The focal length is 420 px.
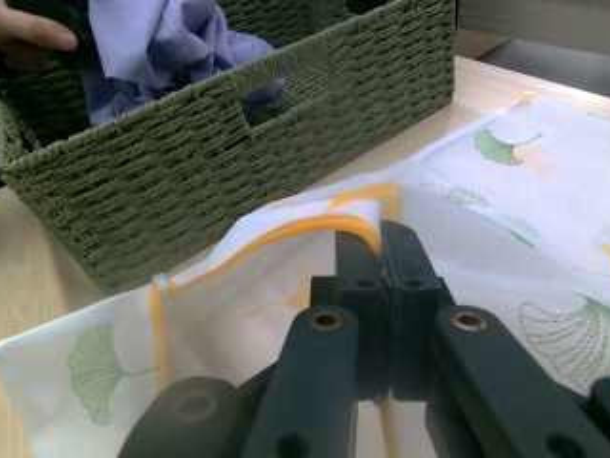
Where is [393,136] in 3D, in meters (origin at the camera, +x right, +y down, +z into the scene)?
(0.087, -0.091, 0.401)

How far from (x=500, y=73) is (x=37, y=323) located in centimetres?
50.6

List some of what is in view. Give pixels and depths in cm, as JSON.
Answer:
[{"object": "clothes", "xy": [161, 44], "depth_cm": 36.0}, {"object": "basket", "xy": [218, 172], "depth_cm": 31.9}]

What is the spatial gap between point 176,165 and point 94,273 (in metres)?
0.097

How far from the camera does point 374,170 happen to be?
372 mm

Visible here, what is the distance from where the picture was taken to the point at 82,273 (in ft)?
1.168

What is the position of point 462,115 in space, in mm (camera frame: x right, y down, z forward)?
(158, -114, 404)

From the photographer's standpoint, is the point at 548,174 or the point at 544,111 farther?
the point at 544,111

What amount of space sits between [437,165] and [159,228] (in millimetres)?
233

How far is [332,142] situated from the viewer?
1.193ft

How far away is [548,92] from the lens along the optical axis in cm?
40.2

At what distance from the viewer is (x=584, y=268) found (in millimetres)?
247

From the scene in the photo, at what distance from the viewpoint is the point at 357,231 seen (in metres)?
0.109

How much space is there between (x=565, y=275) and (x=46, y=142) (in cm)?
51.5

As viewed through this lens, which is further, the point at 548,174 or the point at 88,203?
the point at 548,174

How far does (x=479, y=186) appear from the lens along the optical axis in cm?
32.4

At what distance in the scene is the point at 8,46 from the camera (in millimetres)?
379
